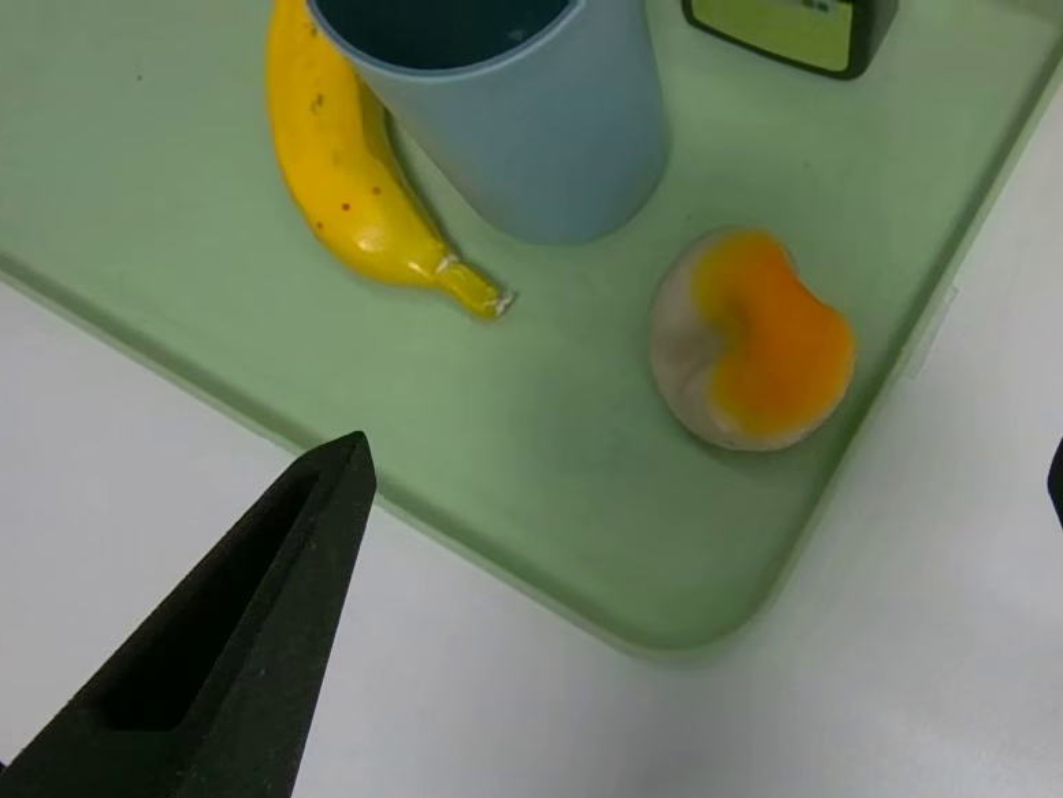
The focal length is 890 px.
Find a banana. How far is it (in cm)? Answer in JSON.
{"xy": [367, 221], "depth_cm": 26.6}
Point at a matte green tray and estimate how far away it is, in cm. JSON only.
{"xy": [62, 141], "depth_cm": 32.2}
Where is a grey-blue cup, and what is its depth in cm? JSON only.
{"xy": [512, 80], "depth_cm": 18.4}
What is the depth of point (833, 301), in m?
0.27
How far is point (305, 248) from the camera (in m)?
0.30
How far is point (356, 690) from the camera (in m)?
0.28
